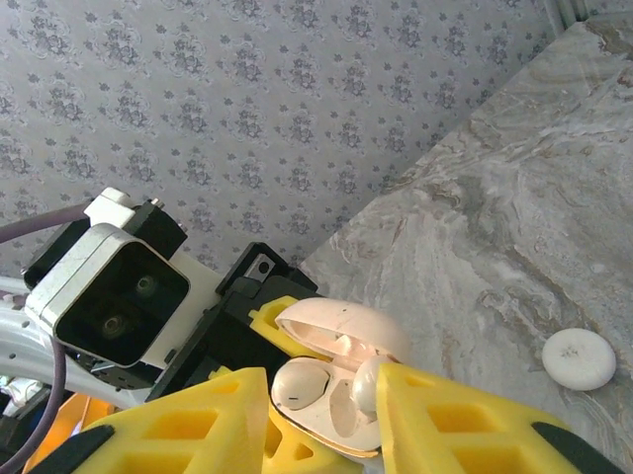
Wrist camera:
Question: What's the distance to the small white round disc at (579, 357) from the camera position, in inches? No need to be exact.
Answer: approximately 12 in

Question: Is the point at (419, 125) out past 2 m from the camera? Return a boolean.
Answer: false

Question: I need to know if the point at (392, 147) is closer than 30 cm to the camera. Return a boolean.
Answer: false

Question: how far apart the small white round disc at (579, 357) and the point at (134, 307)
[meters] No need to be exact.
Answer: approximately 0.32 m

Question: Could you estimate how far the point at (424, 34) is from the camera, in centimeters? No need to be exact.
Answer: approximately 63 cm

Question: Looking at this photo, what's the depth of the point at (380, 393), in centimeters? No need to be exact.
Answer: approximately 9 cm

